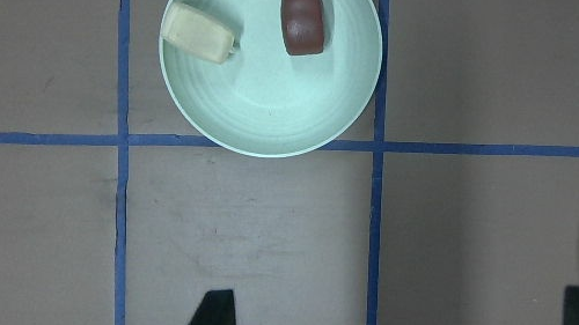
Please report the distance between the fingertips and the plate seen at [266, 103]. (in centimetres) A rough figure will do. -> 37cm.
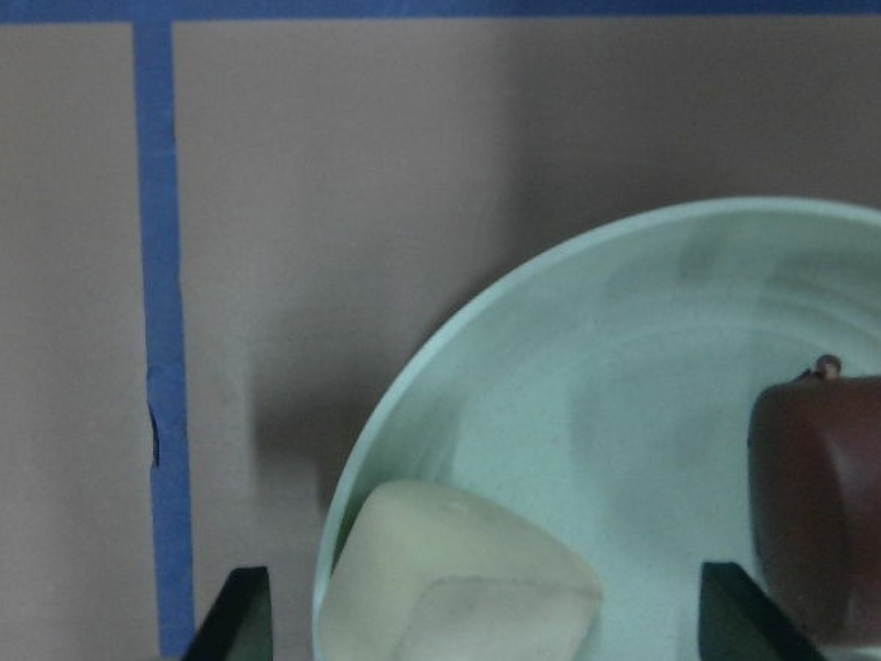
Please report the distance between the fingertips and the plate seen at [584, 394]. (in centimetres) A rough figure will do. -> 5cm.
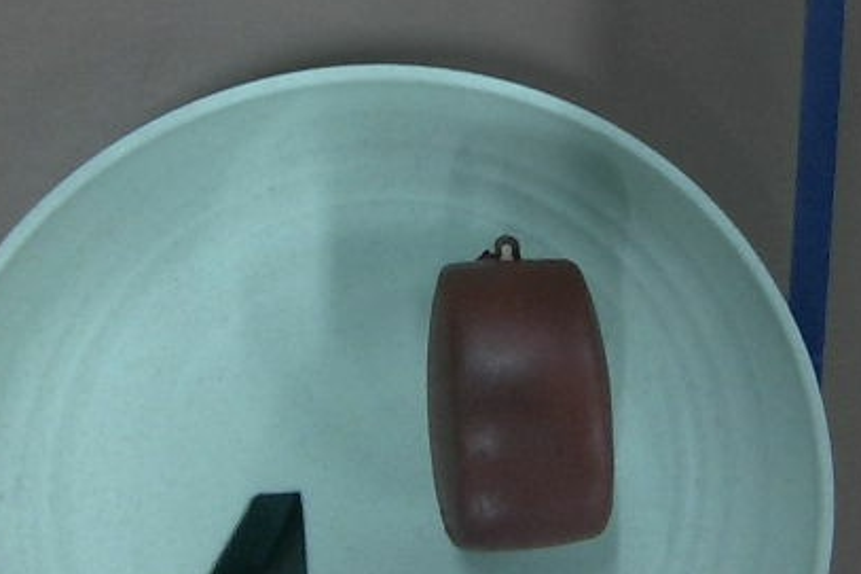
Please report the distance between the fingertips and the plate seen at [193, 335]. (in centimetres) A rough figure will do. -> 11cm.
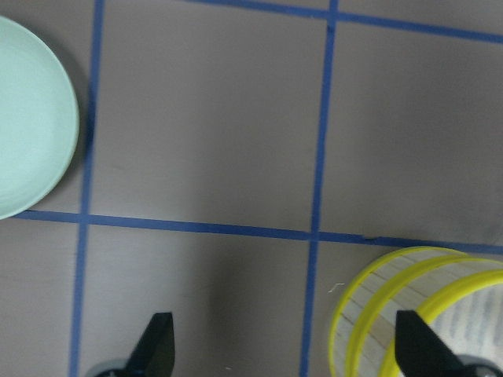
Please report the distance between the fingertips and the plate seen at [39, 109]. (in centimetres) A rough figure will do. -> 34cm.
